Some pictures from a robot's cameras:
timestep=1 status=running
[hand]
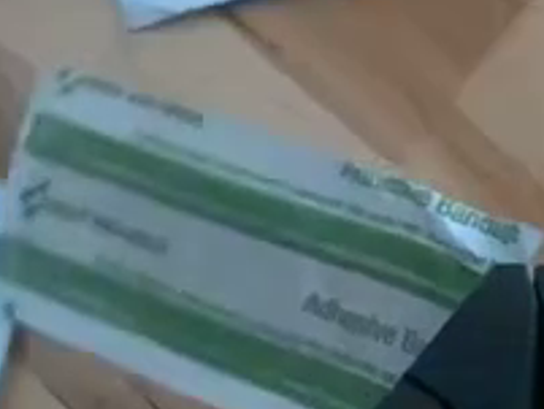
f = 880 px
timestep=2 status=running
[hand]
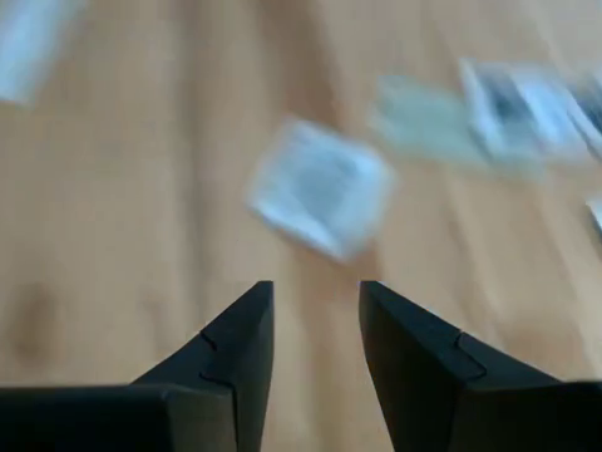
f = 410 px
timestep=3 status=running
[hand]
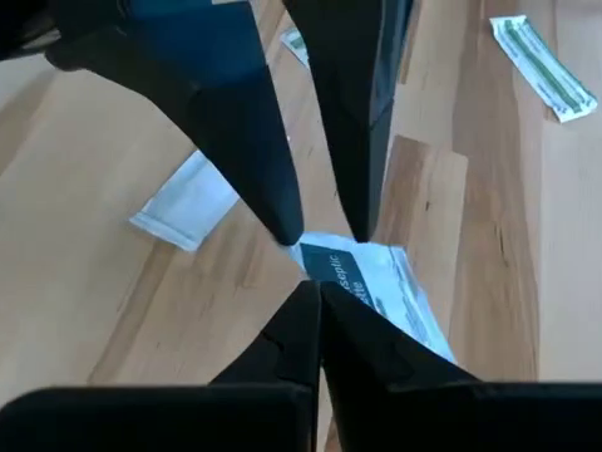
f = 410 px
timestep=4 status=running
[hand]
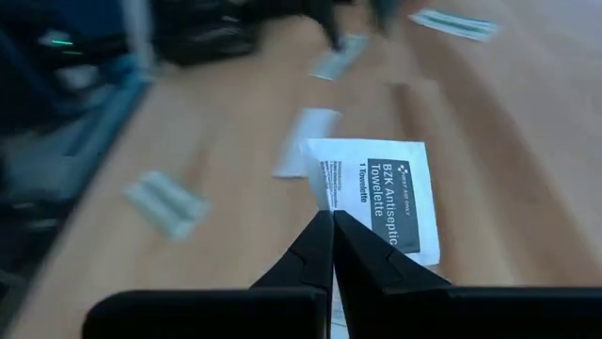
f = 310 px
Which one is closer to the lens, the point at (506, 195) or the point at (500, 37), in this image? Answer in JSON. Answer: {"answer": "point at (506, 195)"}
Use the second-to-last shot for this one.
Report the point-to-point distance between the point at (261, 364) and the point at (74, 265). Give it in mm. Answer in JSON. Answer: {"answer_mm": 148}
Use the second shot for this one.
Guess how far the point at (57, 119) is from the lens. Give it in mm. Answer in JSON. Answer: {"answer_mm": 203}
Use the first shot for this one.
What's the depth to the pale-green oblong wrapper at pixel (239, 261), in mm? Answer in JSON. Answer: {"answer_mm": 147}
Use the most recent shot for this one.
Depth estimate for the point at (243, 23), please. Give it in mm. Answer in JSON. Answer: {"answer_mm": 396}
